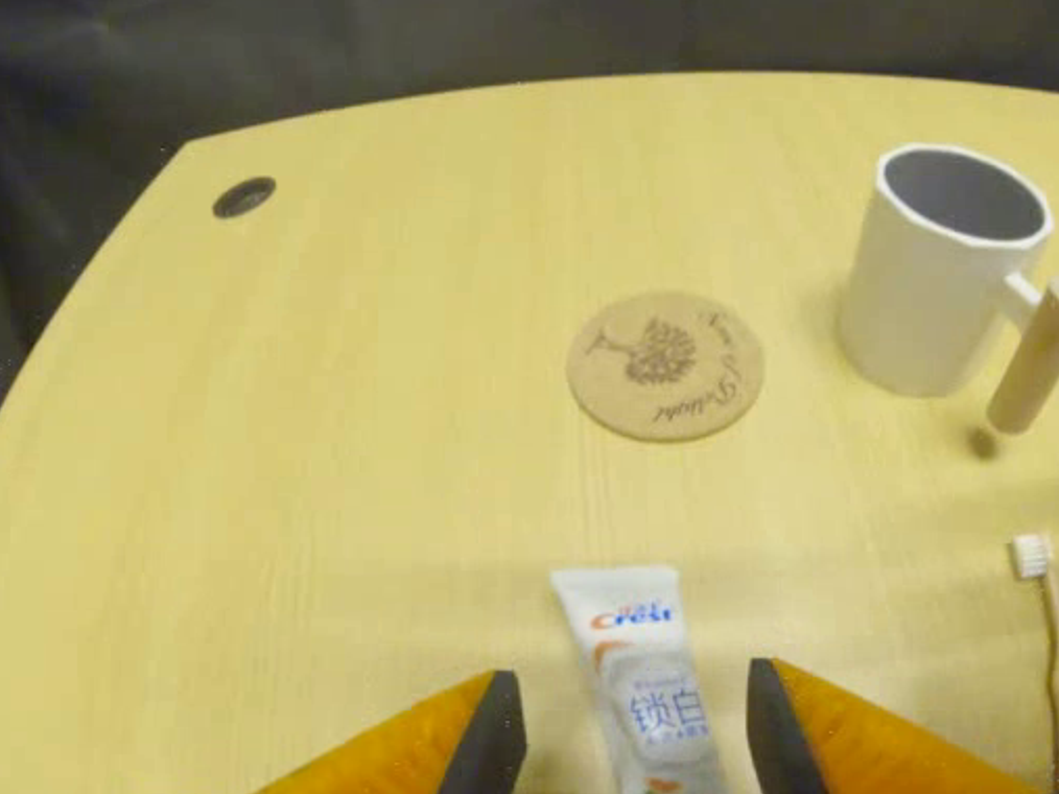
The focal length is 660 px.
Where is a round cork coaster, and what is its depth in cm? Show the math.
Location: (663, 362)
Opposite edges: (567, 366), (761, 366)
Size in pixels = 761 − 567 = 194 px
Real size ≈ 9.5 cm
Distance = focal length × real size ÷ size in pixels = 660 × 9.5 ÷ 194 = 32.3 cm
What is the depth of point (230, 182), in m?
0.494
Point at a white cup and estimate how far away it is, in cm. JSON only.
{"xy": [989, 209], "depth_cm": 27.6}
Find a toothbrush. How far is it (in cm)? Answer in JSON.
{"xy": [1024, 544], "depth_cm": 23.6}
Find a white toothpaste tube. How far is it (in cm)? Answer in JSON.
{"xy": [625, 613], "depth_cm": 22.0}
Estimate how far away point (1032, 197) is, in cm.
24.3
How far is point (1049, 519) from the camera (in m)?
0.247
